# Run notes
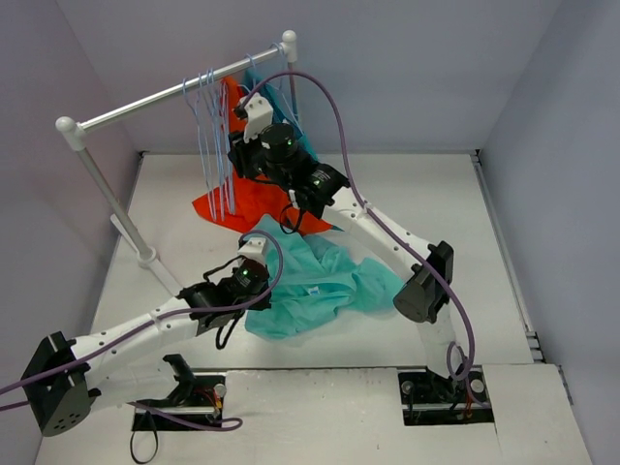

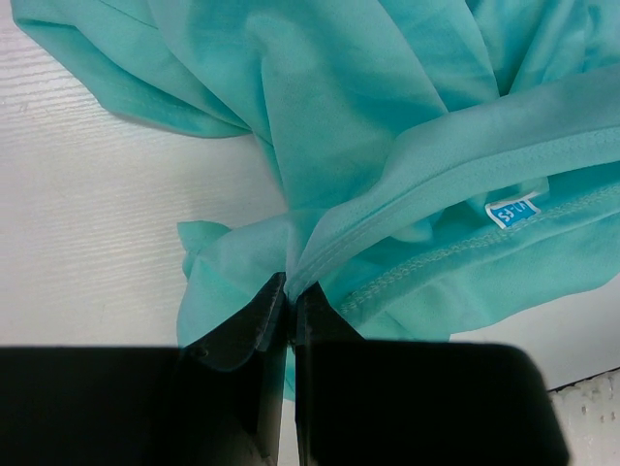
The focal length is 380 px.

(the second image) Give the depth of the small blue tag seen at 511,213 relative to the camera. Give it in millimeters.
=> 180
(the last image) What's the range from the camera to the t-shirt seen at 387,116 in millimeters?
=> 195
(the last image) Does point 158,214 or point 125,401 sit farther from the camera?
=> point 158,214
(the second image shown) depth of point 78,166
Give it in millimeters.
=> 206
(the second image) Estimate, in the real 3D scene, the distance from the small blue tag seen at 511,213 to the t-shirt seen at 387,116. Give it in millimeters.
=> 77
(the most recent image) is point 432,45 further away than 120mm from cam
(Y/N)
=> Y.
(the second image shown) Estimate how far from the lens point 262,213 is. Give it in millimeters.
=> 229
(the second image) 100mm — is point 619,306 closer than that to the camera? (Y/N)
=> N.
